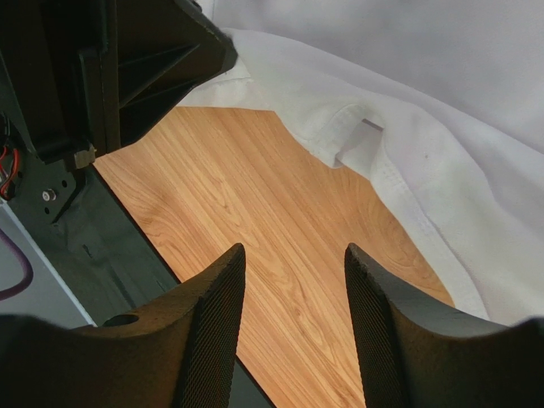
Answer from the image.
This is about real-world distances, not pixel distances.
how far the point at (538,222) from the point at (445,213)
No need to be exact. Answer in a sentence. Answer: The 3D distance between the point at (538,222) and the point at (445,213) comes to 0.04 m.
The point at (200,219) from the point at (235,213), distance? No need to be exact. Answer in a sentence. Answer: The point at (200,219) and the point at (235,213) sit about 0.03 m from each other.
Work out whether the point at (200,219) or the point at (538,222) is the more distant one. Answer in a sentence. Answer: Of the point at (200,219) and the point at (538,222), the one sitting further away is the point at (200,219).
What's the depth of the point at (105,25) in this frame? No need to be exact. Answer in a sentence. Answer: The depth at the point at (105,25) is 0.10 m.
